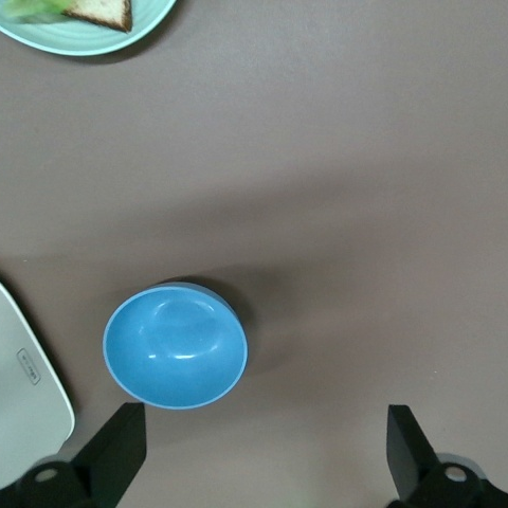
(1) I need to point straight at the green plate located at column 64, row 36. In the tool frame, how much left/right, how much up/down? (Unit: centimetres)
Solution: Go 18.0 centimetres left and 22.9 centimetres up.
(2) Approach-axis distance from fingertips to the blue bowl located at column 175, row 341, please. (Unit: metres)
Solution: Approximately 0.269 metres.
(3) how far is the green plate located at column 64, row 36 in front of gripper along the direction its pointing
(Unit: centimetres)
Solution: It's 19.1 centimetres.
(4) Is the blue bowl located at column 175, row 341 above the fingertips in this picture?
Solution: Yes.
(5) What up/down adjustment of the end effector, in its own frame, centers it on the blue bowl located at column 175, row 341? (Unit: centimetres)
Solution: The gripper should go 5.0 centimetres down.
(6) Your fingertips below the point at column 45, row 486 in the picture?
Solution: No.
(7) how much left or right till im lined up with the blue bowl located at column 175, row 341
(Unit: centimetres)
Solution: My estimate is 11.7 centimetres left.
